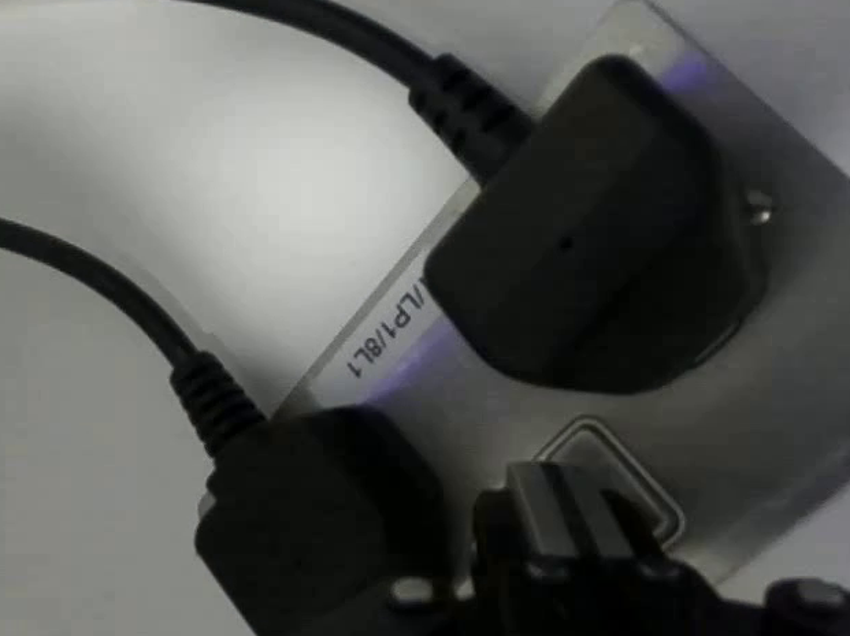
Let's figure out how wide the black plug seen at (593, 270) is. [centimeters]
4.8 cm.

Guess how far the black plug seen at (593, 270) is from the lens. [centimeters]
14.7 cm.

